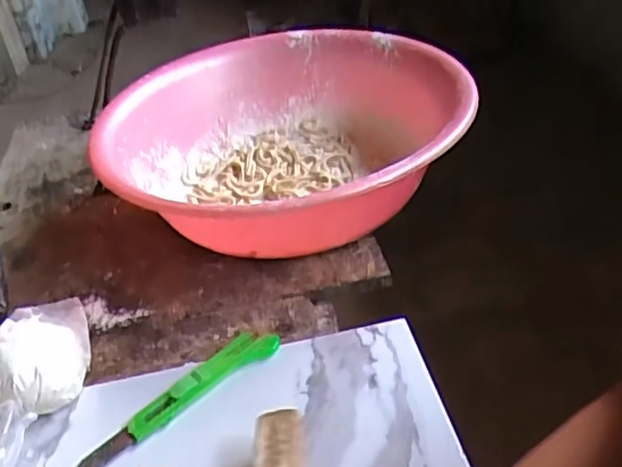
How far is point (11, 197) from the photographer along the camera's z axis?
837 mm

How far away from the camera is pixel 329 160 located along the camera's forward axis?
2.580ft

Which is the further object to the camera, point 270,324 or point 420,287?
point 420,287

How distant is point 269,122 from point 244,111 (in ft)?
0.125

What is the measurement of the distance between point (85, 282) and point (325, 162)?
317 mm

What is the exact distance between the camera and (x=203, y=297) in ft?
2.087

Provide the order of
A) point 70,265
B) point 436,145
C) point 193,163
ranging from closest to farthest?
point 436,145, point 70,265, point 193,163

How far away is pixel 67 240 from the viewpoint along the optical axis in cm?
74.1

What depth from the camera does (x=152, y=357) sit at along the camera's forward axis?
0.578 m

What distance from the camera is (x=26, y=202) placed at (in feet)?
2.685

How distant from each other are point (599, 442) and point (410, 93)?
584 millimetres

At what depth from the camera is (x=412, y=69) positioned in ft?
2.701

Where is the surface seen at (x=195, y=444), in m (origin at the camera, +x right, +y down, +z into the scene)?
(-0.088, 0.161, 0.481)

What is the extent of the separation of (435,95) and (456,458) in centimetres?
56.2

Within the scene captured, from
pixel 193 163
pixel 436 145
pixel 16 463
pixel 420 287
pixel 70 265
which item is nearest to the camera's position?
pixel 16 463

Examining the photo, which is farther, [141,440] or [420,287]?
[420,287]

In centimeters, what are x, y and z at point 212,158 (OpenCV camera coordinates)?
(-13.1, -10.0, 84.0)

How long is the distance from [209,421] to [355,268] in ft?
0.744

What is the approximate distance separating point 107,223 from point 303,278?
0.272 m

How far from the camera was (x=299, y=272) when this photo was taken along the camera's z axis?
2.121 ft

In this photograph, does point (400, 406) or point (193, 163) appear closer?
point (400, 406)

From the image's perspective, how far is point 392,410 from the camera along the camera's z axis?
49.6cm

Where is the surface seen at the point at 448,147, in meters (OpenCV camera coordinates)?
(0.126, -0.079, 0.592)
